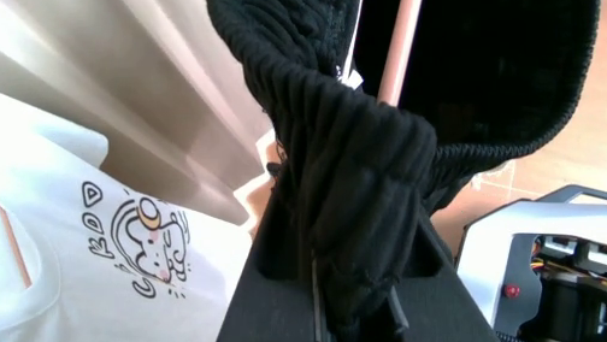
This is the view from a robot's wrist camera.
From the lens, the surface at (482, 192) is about 1233 millimeters away.
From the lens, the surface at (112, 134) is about 658 millimeters away.
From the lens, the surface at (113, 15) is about 626 millimeters away.
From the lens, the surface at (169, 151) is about 879 millimeters away.
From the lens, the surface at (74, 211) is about 457 millimeters away.
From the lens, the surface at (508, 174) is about 1241 millimeters away.
